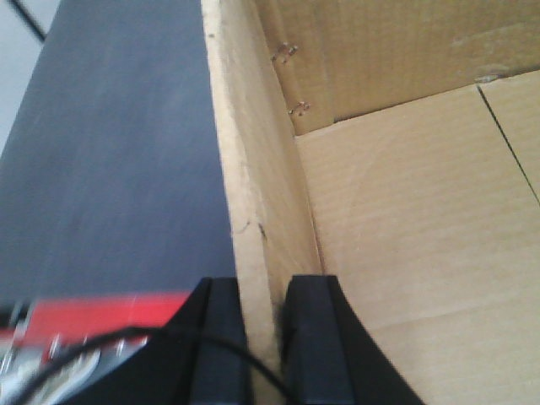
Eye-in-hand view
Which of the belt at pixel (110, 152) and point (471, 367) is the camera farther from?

the belt at pixel (110, 152)

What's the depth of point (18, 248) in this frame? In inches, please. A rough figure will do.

around 23 inches

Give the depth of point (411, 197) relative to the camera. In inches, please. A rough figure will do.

around 12 inches

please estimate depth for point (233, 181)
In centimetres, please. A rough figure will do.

around 10 centimetres

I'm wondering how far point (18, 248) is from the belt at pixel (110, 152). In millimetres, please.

around 185 millimetres

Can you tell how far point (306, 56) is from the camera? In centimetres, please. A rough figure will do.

around 28 centimetres

